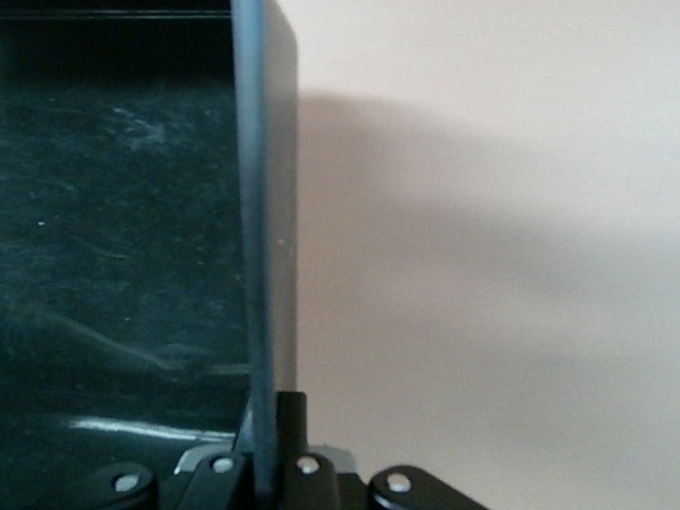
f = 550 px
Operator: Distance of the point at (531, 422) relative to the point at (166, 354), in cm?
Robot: 20 centimetres or so.
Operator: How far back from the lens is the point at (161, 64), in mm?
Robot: It's 194 millimetres away.
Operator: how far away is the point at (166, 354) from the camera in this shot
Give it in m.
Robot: Close to 0.22 metres.
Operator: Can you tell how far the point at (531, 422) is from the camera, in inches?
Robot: Depth: 12 inches.
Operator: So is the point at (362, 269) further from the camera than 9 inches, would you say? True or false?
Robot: true
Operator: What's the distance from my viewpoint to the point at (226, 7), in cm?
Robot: Looks like 18 centimetres.
